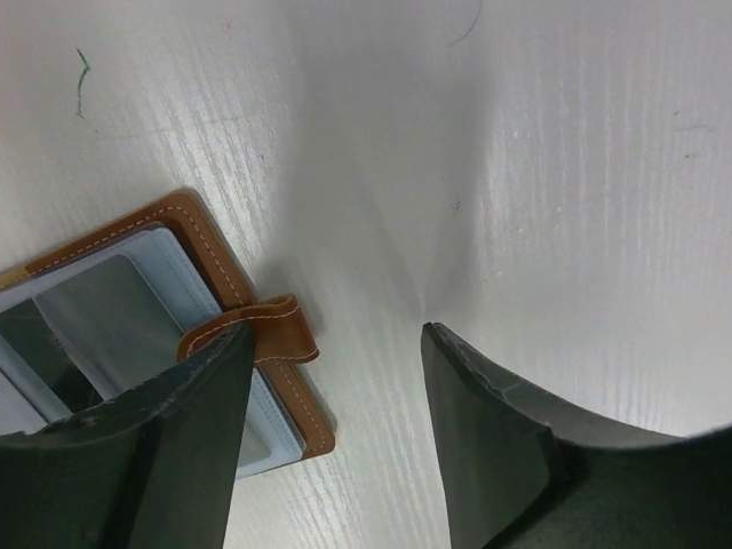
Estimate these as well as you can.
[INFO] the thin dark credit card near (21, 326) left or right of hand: left
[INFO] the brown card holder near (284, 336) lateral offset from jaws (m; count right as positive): -0.016
